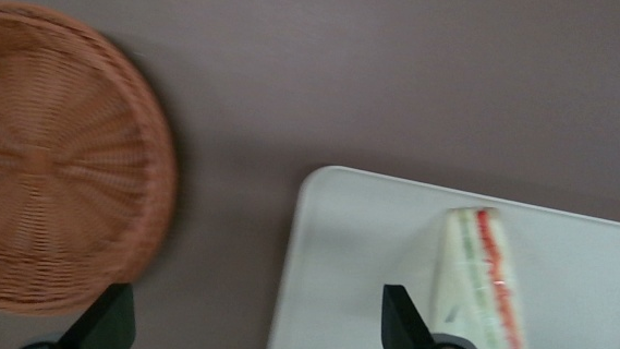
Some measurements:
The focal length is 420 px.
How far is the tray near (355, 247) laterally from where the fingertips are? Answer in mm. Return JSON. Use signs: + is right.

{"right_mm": 78}

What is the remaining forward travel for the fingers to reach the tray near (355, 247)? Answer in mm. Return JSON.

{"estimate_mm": 257}

